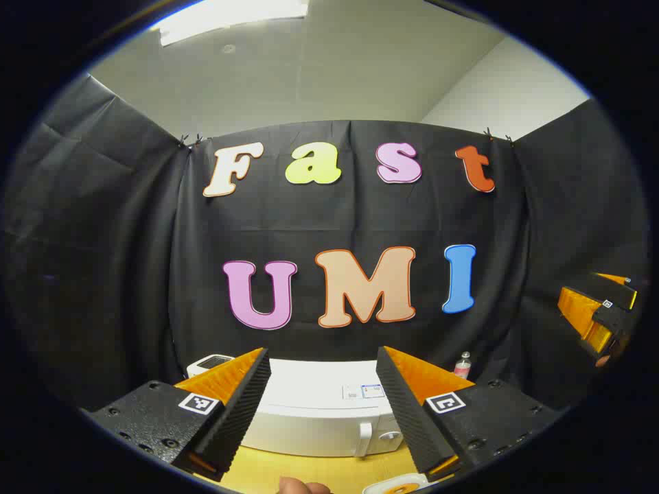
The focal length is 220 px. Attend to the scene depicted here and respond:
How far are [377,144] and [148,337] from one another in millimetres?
1341

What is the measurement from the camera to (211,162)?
2.924ft

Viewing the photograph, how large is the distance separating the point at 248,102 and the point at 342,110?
96.1cm

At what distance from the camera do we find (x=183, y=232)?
80.1 centimetres

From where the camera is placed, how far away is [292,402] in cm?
32.0

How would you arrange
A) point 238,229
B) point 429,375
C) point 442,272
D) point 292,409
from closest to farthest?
point 429,375, point 292,409, point 442,272, point 238,229

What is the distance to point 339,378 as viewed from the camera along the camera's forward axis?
43.2cm

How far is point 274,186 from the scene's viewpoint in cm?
84.3

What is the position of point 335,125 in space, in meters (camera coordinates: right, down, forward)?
(0.033, -0.658, 0.897)

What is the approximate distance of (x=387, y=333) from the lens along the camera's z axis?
701mm

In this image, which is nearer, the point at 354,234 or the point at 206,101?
the point at 354,234

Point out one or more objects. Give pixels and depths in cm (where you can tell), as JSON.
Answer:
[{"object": "ceiling light panel", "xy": [230, 17]}, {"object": "white microwave oven", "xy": [316, 412], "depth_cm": 29.2}, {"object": "yellow tabletop", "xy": [295, 473]}, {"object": "dark screen", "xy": [211, 361], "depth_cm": 58.4}]

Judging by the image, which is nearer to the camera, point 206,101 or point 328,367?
point 328,367

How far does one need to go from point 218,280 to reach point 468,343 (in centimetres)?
104.9

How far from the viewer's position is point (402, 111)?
5.960 feet

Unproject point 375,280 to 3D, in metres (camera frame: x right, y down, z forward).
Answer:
(0.158, 0.131, 0.727)

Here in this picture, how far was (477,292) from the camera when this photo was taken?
27.78 inches

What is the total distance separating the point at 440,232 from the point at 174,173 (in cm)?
121.7
